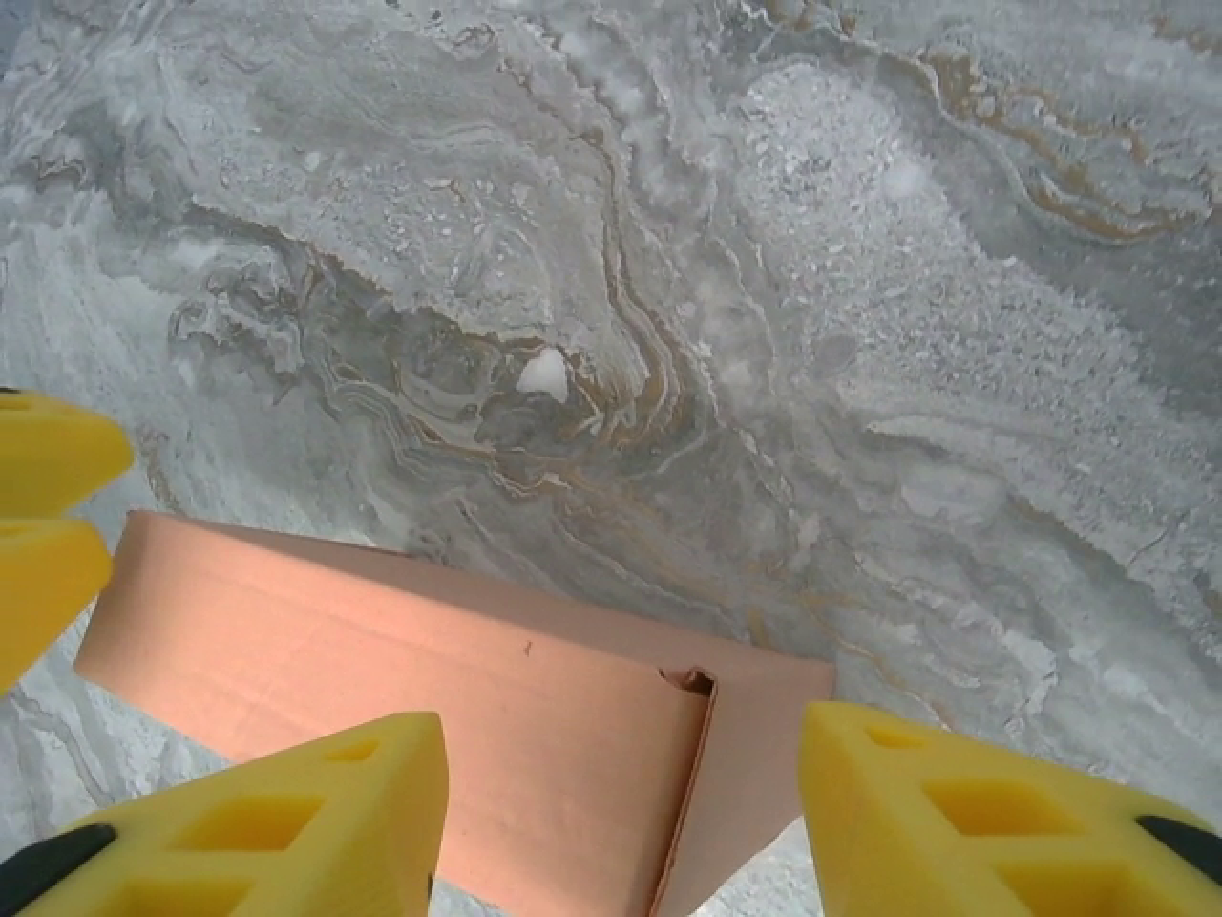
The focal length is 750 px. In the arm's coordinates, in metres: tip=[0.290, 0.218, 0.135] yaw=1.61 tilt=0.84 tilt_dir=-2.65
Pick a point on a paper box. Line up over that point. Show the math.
Paper box: at (621, 746)
Spot straight below the gripper: (672, 733)
Offset right in the picture ~ -0.008 m
Offset up in the picture ~ -0.002 m
Picture right, in the arm's axes = (cos(yaw), sin(yaw)) = (cos(1.61), sin(1.61)) = (-0.039, 0.999)
Picture up, in the arm's axes = (-sin(yaw), cos(yaw)) = (-0.999, -0.039)
Move = offset right * picture right + offset up * picture up = -0.008 * (-0.039, 0.999) + (-0.002) * (-0.999, -0.039) = (0.002, -0.008) m
Goal = tip + move = (0.290, 0.218) + (0.002, -0.008) = (0.292, 0.210) m
Distance to move = sqrt(0.002**2 + (-0.008)**2) = 0.008 m
Lined up before moving (within 0.02 m)? 0.008 < 0.02, so yes
